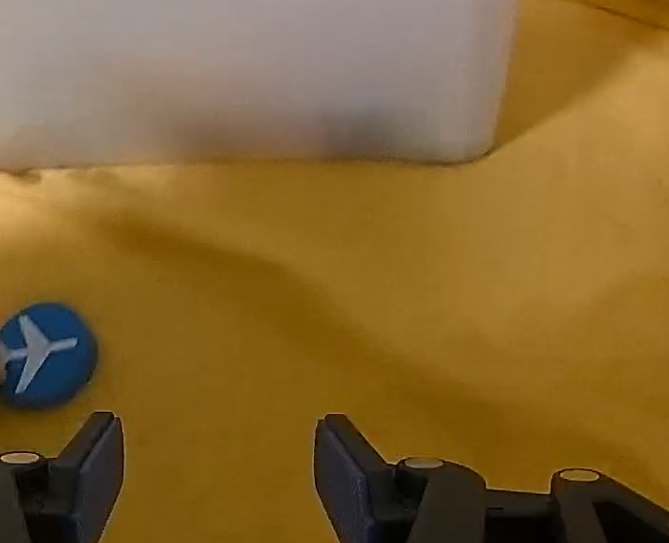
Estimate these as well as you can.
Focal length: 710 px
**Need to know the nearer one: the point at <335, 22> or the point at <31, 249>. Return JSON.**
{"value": "point at <335, 22>"}

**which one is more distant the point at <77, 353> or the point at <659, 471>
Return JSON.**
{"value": "point at <77, 353>"}

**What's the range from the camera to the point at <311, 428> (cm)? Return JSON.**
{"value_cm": 21.8}

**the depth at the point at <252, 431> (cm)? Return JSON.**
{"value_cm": 21.9}

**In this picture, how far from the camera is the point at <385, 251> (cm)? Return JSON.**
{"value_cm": 25.6}

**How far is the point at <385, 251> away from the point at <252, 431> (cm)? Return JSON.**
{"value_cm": 8.1}

